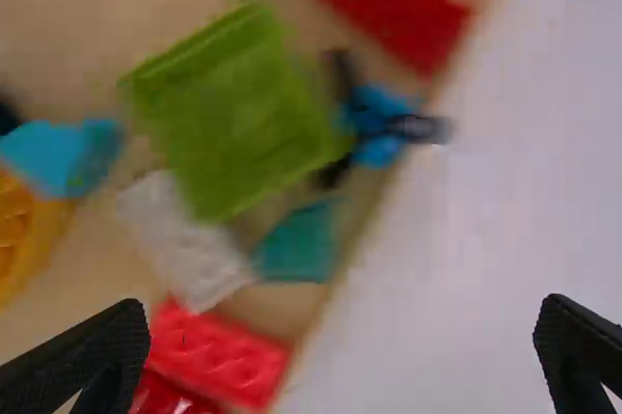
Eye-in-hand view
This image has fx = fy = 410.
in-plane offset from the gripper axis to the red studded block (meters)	0.057 to the left; 0.085 down
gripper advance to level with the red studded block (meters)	0.060
